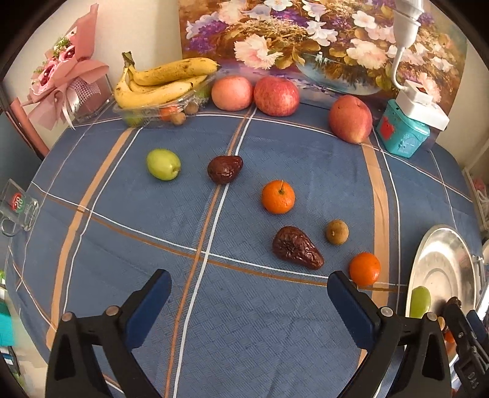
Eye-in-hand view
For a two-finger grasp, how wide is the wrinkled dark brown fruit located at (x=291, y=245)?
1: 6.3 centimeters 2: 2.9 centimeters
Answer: 2
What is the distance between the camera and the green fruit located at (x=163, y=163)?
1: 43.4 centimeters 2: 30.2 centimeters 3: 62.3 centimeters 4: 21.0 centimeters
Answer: 4
